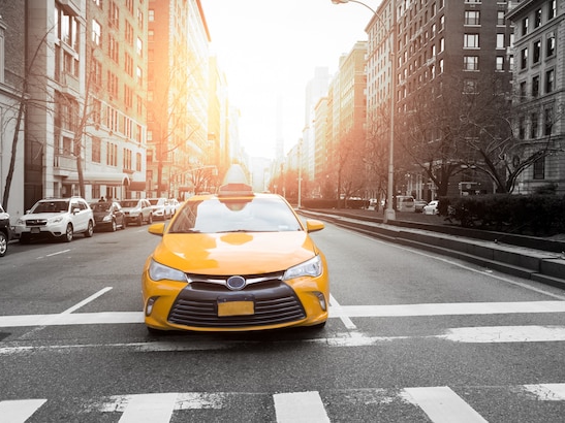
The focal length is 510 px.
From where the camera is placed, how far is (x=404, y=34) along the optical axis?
263ft

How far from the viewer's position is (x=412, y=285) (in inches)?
355

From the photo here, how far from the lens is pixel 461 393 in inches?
152

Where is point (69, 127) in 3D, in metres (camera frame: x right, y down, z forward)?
(-14.96, -5.91, 35.38)

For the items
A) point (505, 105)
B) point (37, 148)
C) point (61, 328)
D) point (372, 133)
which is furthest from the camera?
point (372, 133)

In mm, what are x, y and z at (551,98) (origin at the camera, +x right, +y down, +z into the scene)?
(26155, -11018, 50163)

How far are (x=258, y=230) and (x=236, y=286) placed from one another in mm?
1596

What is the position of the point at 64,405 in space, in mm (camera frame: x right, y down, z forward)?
(-1551, 1385, 3580)

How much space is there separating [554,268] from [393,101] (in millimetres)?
18395

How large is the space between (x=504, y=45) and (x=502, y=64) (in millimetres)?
2305

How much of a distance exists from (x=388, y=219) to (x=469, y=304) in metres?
18.3

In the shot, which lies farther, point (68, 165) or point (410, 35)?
point (410, 35)

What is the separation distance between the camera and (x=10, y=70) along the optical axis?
28057mm

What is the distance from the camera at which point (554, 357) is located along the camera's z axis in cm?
478

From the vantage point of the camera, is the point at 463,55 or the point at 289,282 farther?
the point at 463,55

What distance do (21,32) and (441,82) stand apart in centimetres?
2530

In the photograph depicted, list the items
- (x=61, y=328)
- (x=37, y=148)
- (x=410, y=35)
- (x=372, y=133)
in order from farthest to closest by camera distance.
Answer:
(x=410, y=35) → (x=372, y=133) → (x=37, y=148) → (x=61, y=328)

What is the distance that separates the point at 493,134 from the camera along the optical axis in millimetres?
25630

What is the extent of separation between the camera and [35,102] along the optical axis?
103 ft

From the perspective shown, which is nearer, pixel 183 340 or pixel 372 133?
pixel 183 340

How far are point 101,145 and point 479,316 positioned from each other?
1621 inches

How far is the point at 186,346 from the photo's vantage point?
5.07m

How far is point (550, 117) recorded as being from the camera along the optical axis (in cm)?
2500
